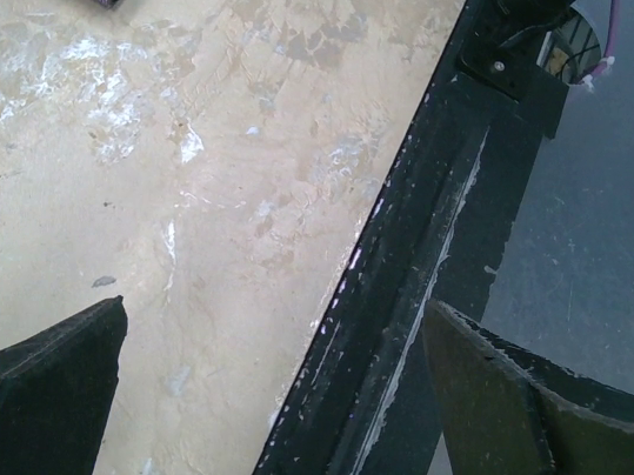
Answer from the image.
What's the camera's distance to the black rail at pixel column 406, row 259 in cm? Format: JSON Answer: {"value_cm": 38.7}
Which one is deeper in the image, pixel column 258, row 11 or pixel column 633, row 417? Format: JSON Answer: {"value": "pixel column 258, row 11"}
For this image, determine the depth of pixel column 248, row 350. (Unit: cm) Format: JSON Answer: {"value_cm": 33.8}
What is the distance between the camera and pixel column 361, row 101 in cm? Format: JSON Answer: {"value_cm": 41.2}
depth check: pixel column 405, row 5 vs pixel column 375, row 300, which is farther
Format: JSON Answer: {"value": "pixel column 405, row 5"}
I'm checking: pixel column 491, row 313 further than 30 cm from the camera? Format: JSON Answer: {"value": true}
